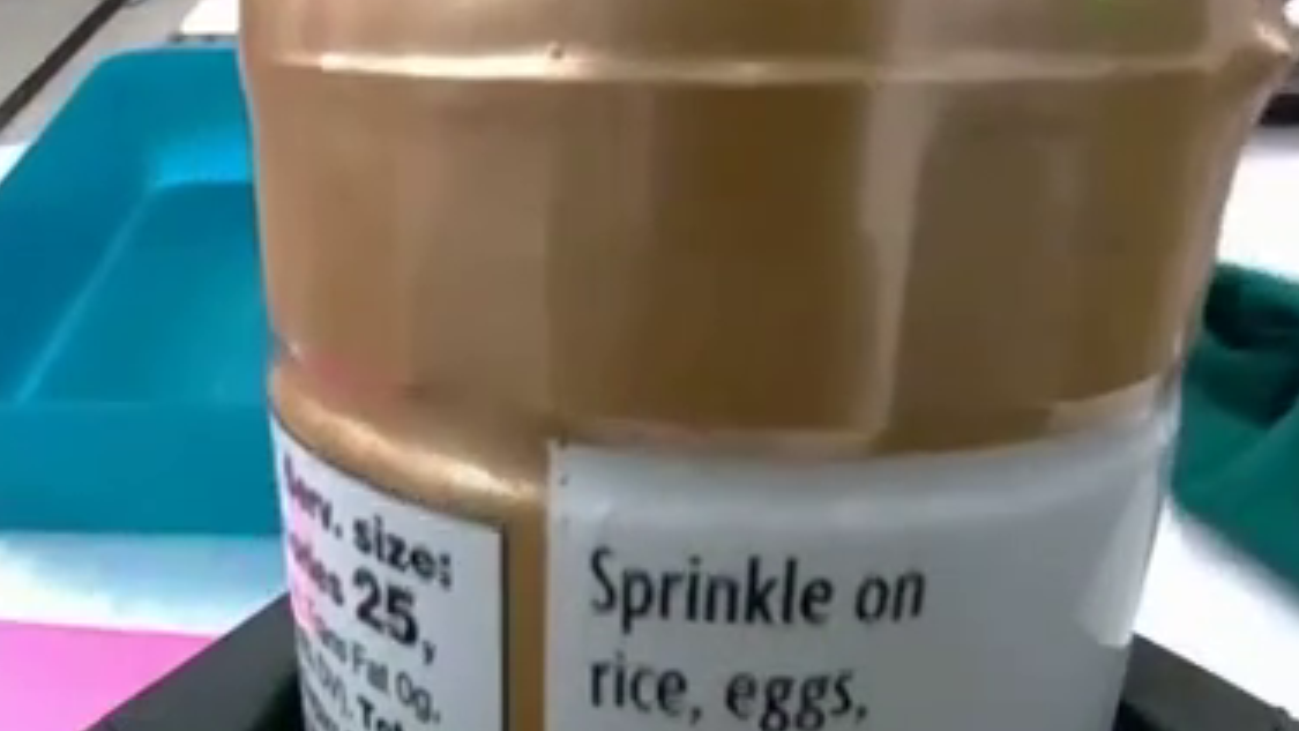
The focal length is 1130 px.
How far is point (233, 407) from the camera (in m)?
0.350
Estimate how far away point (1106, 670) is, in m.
0.068
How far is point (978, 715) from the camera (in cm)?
6.1
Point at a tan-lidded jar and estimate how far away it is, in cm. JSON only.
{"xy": [746, 143], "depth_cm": 4.9}
